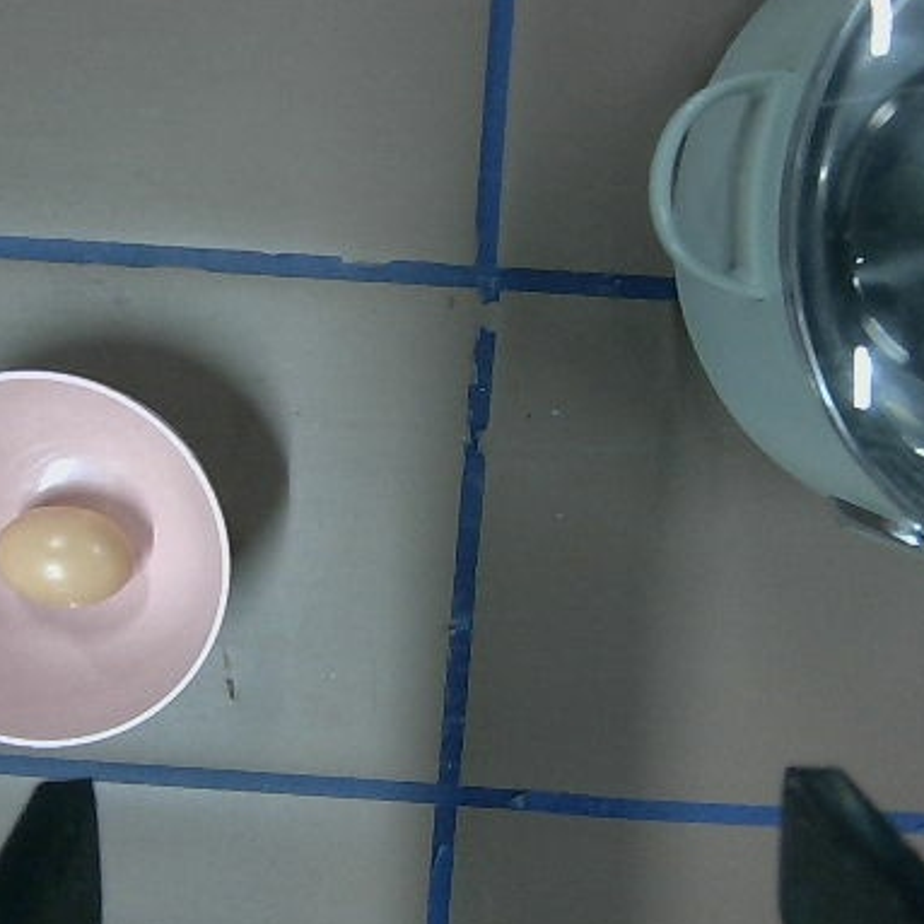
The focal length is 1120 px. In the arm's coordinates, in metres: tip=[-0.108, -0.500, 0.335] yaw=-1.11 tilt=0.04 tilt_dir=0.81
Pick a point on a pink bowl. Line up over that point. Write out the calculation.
Pink bowl: at (8, 669)
Where the gripper would land: (389, 475)
Error right in the picture ≈ -0.162 m
Error up in the picture ≈ -0.075 m
Picture right, in the arm's axes = (cos(yaw), sin(yaw)) = (cos(-1.11), sin(-1.11)) = (0.445, -0.896)
Picture up, in the arm's axes = (-sin(yaw), cos(yaw)) = (0.896, 0.445)
Move = error right × picture right + error up × picture up = -0.162 × (0.445, -0.896) + (-0.075) × (0.896, 0.445) = (-0.139, 0.112) m
New position = tip + move = (-0.108, -0.500) + (-0.139, 0.112) = (-0.247, -0.388) m
Distance to move = √((-0.139)² + 0.112²) = 0.179 m
Lined up before moving (within 0.02 m)? 0.179 ≥ 0.02, so no
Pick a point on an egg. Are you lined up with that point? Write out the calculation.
Egg: at (61, 556)
Where the gripper would land: (389, 475)
Error right in the picture ≈ -0.136 m
Error up in the picture ≈ -0.025 m
Picture right, in the arm's axes = (cos(yaw), sin(yaw)) = (cos(-1.11), sin(-1.11)) = (0.445, -0.896)
Picture up, in the arm's axes = (-sin(yaw), cos(yaw)) = (0.896, 0.445)
Move = error right × picture right + error up × picture up = -0.136 × (0.445, -0.896) + (-0.025) × (0.896, 0.445) = (-0.083, 0.111) m
New position = tip + move = (-0.108, -0.500) + (-0.083, 0.111) = (-0.191, -0.389) m
Distance to move = √((-0.083)² + 0.111²) = 0.139 m
Lined up (within 0.02 m)? 0.139 ≥ 0.02, so no
